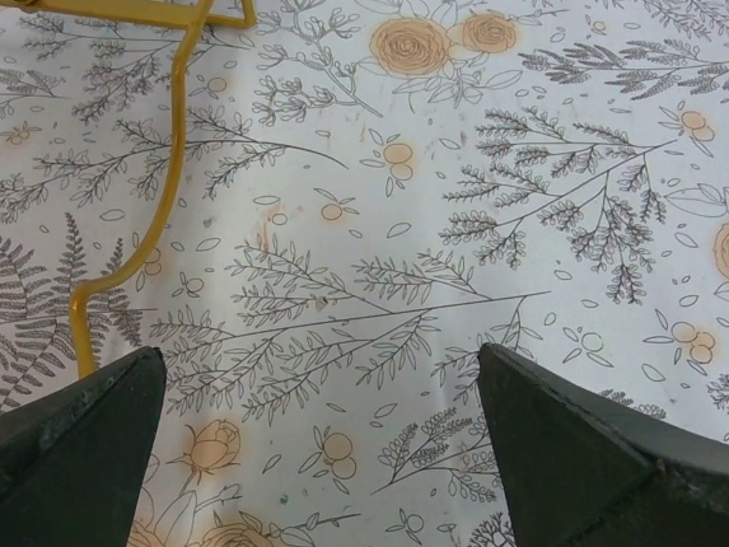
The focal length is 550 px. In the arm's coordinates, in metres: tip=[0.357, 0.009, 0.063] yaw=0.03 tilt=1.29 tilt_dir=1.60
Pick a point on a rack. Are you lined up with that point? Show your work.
Rack: pixel (172, 12)
Spot straight below the gripper: (323, 406)
Error right in the picture ≈ -0.060 m
Error up in the picture ≈ 0.151 m
Picture right, in the arm's axes = (cos(yaw), sin(yaw)) = (cos(0.03), sin(0.03)) = (1.000, 0.030)
Picture up, in the arm's axes = (-sin(yaw), cos(yaw)) = (-0.030, 1.000)
Move = error right * picture right + error up * picture up = -0.060 * (1.000, 0.030) + 0.151 * (-0.030, 1.000) = (-0.065, 0.149) m
New position = tip + move = (0.357, 0.009) + (-0.065, 0.149) = (0.292, 0.158) m
Length of the move = sqrt((-0.065)^2 + 0.149^2) = 0.163 m
Lined up (within 0.02 m)? 0.163 >= 0.02, so no
